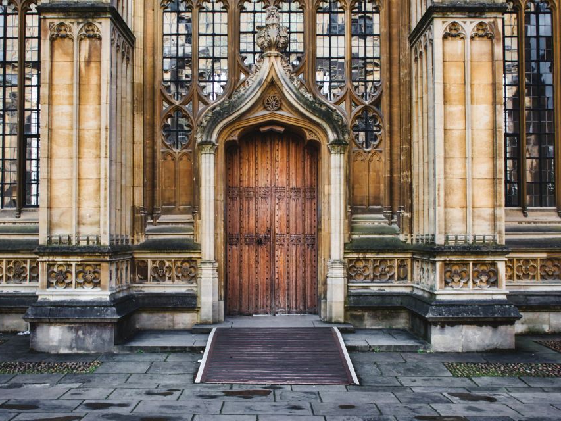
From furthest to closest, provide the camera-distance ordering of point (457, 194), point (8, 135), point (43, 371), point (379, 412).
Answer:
point (8, 135) → point (457, 194) → point (43, 371) → point (379, 412)

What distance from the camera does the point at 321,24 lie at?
472 inches

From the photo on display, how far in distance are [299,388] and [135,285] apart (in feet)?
15.5

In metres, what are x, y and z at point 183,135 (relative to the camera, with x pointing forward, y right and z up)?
(11.70, -2.07, 1.59)

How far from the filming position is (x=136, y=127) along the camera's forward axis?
450 inches

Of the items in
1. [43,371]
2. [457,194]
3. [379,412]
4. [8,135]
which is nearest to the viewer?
[379,412]

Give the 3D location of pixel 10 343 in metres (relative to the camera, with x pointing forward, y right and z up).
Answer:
(10.09, -4.96, -2.45)

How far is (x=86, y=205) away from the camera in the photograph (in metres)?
9.89

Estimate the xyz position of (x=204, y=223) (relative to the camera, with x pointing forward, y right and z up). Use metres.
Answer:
(11.10, -1.53, -0.26)

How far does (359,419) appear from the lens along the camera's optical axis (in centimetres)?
653

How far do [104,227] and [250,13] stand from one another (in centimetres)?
566

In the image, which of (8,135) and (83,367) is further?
(8,135)

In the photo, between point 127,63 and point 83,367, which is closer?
point 83,367

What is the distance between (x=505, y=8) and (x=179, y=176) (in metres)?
7.07

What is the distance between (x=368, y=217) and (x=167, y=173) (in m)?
4.36

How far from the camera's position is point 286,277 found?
464 inches

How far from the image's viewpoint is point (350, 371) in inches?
326

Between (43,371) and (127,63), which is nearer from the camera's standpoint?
(43,371)

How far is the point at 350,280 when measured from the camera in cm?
1132

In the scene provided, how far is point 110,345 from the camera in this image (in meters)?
9.55

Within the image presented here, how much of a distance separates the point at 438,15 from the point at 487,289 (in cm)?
504

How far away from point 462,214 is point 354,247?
2292mm

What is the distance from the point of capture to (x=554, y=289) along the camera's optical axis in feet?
36.9
